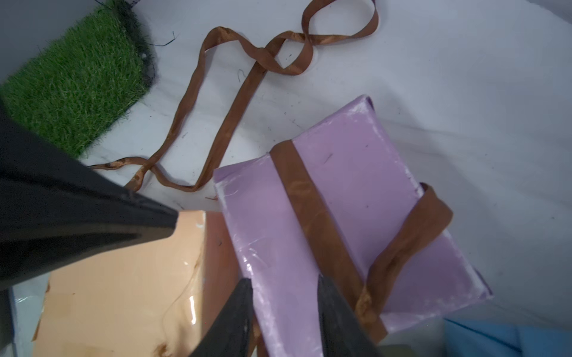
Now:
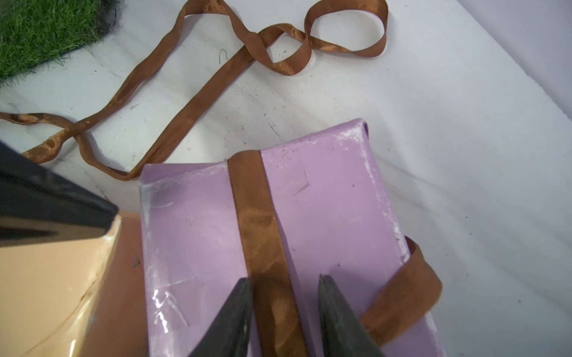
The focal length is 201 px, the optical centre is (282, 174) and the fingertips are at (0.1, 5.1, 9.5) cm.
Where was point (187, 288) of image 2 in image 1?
[262, 243]
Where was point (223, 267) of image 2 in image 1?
[282, 225]
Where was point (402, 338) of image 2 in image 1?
[424, 247]
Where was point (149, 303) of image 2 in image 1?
[239, 258]
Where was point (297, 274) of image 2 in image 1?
[336, 220]
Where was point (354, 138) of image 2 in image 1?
[361, 111]
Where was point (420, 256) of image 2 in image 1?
[432, 192]
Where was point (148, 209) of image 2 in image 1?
[224, 198]
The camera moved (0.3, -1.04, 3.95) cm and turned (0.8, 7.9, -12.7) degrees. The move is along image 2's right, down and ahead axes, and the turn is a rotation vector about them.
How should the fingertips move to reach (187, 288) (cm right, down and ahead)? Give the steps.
In image 1: (262, 243)
Lens distortion: small
With the camera's turn undone = (262, 243) rotated by (-0.8, -7.9, 12.7) degrees = (218, 239)
Shift in y = 239 - 288 = -49 px
Pixels from centre = 239 - 174 = 65 px
Depth = (focal length * move down - pixels from centre * move ahead) / shift = (201 * (-1.04) - 65 * 3.95) / (-49) = (-209.04 - 256.75) / (-49) = -465.79 / (-49) = 9.5 cm
Right of the camera: about -4.5 cm
Down from the camera: about 5.0 cm
Offset = (right, down, depth) - fingertips = (-4.5, 5.0, 9.5) - (0.1, 5.1, 9.5) = (-4.6, -0.1, 0.0) cm
If I closed now, would that point be between the fingertips? maybe
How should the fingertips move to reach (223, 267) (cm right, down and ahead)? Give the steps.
In image 1: (282, 225)
Lens distortion: small
With the camera's turn undone = (282, 225) rotated by (-0.8, -7.9, 12.7) degrees = (242, 224)
Shift in y = 224 - 267 = -43 px
Pixels from centre = 224 - 174 = 50 px
Depth = (focal length * move down - pixels from centre * move ahead) / shift = (201 * (-1.04) - 50 * 3.95) / (-43) = (-209.04 - 197.5) / (-43) = -406.54 / (-43) = 9.5 cm
Right of the camera: about -2.8 cm
Down from the camera: about 4.1 cm
Offset = (right, down, depth) - fingertips = (-2.8, 4.1, 9.5) - (0.1, 5.1, 9.5) = (-2.9, -1.0, 0.0) cm
If I closed now, would that point be between the fingertips? maybe
